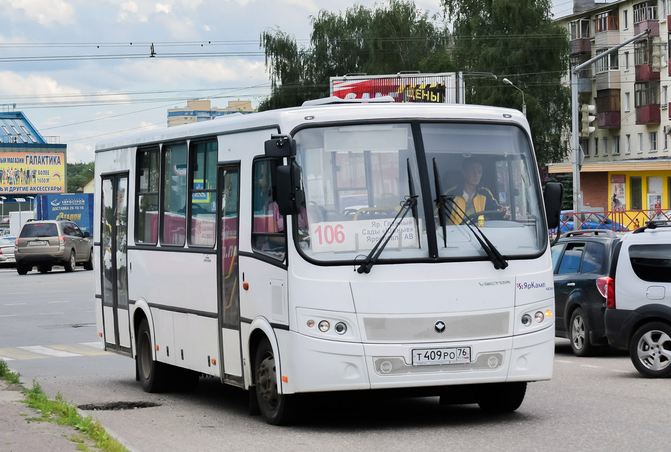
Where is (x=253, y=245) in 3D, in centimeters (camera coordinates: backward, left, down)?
(-962, 69, 16)

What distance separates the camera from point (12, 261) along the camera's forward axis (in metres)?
49.6

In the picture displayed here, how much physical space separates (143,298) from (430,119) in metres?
4.52

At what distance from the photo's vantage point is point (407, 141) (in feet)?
30.1

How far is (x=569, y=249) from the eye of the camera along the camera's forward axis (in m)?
16.3

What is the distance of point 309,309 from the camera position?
8.69 m

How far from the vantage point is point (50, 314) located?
24.5 meters

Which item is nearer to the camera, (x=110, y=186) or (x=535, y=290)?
(x=535, y=290)

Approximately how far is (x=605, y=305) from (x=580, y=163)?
2485 centimetres

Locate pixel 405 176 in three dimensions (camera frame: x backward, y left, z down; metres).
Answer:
(-9.06, -0.56, -0.39)

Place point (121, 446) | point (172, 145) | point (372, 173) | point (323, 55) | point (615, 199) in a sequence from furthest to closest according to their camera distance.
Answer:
point (323, 55) > point (615, 199) > point (172, 145) > point (372, 173) > point (121, 446)

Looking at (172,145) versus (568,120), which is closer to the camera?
(172,145)

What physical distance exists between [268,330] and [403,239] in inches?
52.2

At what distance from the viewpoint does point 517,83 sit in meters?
64.1

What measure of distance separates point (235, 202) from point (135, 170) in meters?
3.08

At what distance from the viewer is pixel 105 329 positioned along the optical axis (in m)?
13.8

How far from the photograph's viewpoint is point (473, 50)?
6470cm

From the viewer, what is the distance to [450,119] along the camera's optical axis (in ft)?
30.6

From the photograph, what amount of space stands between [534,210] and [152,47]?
131 feet

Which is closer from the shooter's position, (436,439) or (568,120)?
(436,439)

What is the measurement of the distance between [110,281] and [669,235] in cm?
654

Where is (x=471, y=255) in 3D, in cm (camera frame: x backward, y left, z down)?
(-903, -108, 23)

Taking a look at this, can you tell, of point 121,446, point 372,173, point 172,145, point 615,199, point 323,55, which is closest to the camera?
point 121,446
